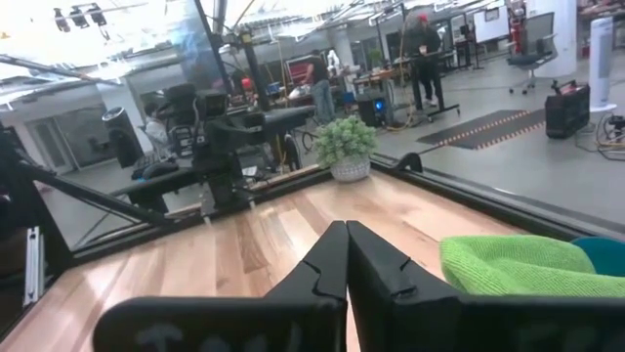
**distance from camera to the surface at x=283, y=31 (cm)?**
about 459 centimeters

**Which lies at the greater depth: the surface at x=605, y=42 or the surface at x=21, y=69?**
the surface at x=21, y=69

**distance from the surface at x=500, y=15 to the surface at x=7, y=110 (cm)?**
about 695 centimeters

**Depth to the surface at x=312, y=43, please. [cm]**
about 468 centimeters

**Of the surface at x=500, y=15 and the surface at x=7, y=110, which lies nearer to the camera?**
the surface at x=7, y=110

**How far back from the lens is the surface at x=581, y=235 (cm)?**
about 35 centimeters

